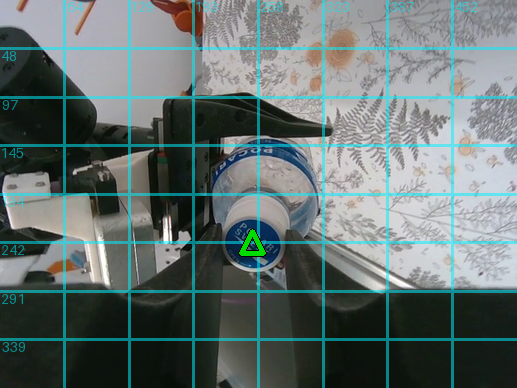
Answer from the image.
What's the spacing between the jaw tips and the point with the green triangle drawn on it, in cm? approx. 1.0 cm
